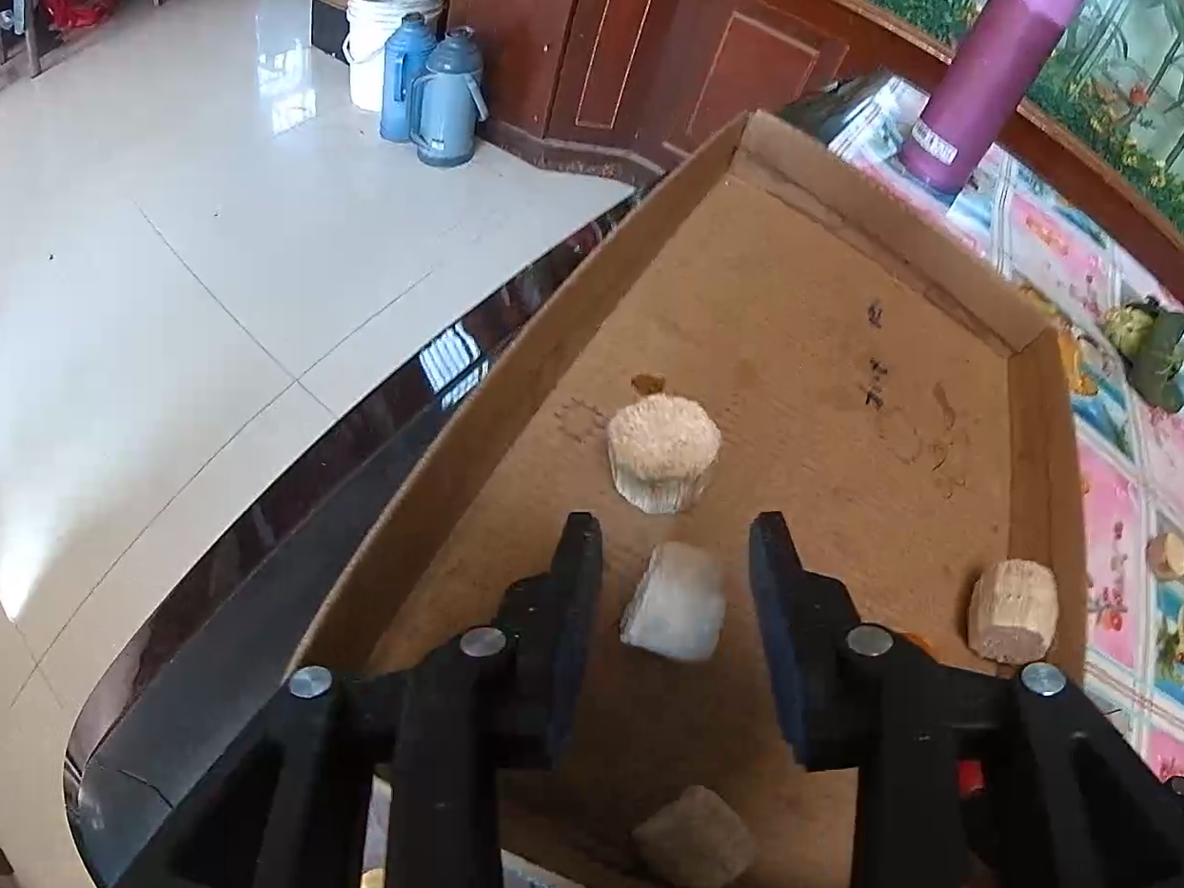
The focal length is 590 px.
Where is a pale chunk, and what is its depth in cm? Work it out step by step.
Pixel: (676, 603)
Endpoints: (635, 587), (724, 617)
Span in the image = √((724 - 635)² + (617 - 587)²) = 94 px
Actual span ≈ 2.2 cm
Distance from the camera = focal length · actual span / span in the image = 590 · 2.2 / 94 = 13.8 cm
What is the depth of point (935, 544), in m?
0.197
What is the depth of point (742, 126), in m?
0.270
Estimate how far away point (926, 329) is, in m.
0.275
